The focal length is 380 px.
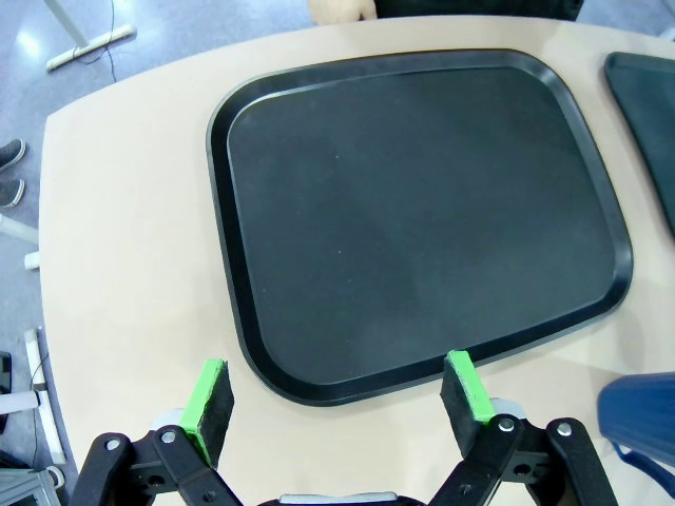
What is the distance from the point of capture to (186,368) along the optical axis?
0.263 metres

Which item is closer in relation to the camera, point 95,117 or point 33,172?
point 95,117

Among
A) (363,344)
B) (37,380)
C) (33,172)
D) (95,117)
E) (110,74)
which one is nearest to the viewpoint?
(363,344)

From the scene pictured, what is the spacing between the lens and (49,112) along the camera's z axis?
1272mm

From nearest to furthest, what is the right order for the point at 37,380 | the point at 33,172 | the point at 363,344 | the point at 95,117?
the point at 363,344 → the point at 95,117 → the point at 37,380 → the point at 33,172

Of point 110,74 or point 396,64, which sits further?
point 110,74

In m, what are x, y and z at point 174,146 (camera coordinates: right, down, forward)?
(-0.137, -0.097, 0.296)

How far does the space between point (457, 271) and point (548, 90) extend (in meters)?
0.222

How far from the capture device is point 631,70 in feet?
1.108

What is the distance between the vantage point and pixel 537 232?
288 mm

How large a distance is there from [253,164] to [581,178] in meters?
0.294

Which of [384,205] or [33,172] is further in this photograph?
[33,172]

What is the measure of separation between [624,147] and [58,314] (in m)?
0.578

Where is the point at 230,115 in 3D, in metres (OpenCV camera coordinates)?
(-0.088, -0.120, 0.294)

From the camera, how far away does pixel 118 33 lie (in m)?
1.299

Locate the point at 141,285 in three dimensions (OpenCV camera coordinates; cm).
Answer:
(-15.2, 2.0, 27.3)

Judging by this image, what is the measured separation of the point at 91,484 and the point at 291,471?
8.18 inches

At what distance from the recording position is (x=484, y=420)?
0.317 feet

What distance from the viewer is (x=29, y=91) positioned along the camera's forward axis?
1296 mm

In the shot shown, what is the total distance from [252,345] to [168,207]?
131mm

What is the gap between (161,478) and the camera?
0.296ft

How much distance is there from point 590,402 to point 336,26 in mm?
422

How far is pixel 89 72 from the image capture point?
131.0 centimetres
